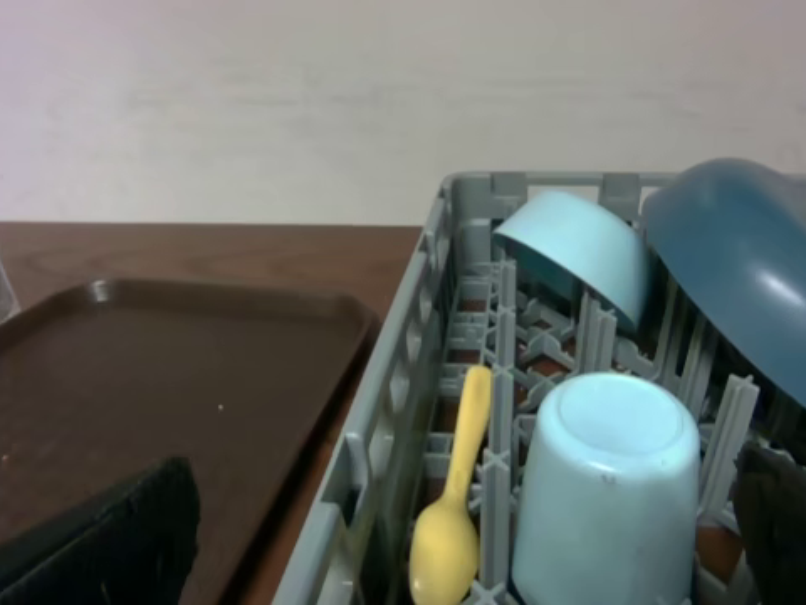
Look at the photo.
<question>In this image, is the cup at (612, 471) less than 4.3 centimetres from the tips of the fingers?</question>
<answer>no</answer>
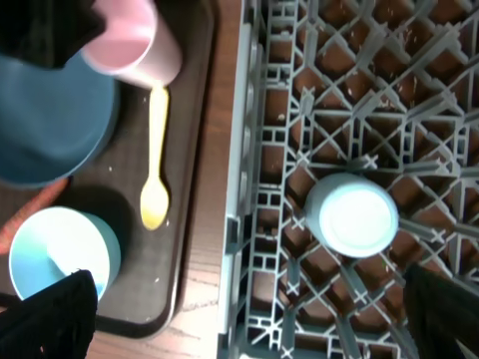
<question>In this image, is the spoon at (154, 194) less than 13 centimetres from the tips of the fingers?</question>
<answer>no</answer>
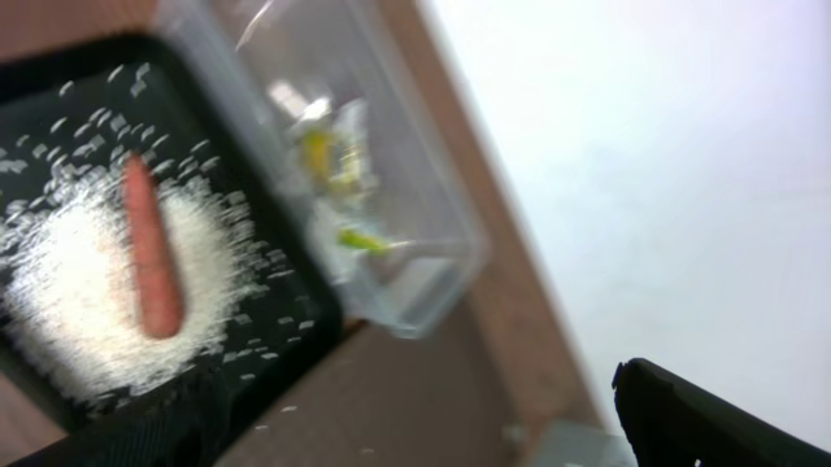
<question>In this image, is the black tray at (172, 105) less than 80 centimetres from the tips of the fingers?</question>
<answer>yes</answer>
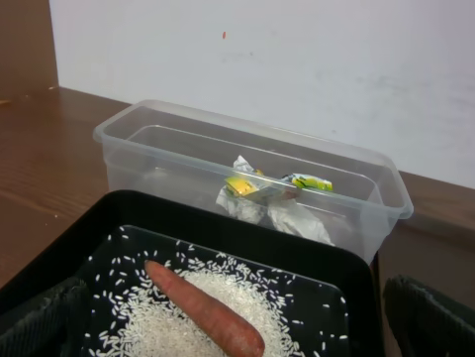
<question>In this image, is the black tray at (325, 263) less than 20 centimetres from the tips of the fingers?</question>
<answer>no</answer>
